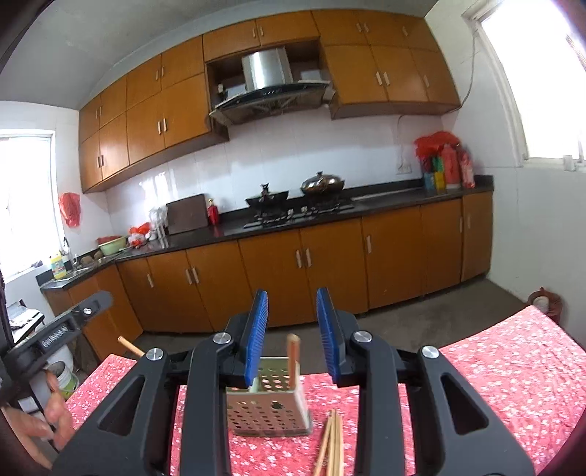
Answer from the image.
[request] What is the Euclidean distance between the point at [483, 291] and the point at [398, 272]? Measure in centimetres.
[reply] around 80.3 cm
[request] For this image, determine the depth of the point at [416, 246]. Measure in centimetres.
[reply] around 130.0 cm
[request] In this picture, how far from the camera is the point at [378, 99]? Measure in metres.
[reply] around 1.270 m
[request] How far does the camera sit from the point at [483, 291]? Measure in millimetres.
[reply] around 1236 mm
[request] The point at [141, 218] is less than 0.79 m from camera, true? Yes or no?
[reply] no
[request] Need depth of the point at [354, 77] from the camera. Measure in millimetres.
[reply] around 1237 mm
